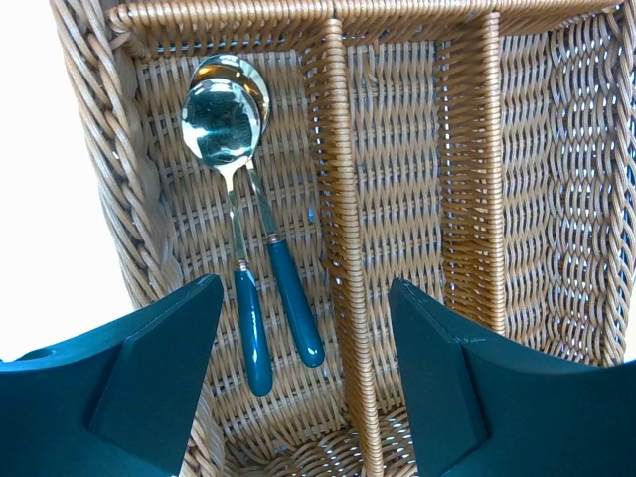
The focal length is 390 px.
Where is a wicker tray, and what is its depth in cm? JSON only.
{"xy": [447, 149], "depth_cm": 24.2}
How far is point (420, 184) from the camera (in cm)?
25.3
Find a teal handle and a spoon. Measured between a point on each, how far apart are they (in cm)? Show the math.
Teal handle: pixel (301, 320), depth ≈ 23.1 cm
Spoon: pixel (220, 113), depth ≈ 18.4 cm
Difference across the image ≈ 11.3 cm
Depth difference = 23.1 - 18.4 = 4.7 cm
Total distance = √(difference across the image² + depth difference²) = √(11.3² + 4.7²) = 12.2 cm
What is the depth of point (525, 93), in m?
0.261
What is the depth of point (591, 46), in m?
0.235
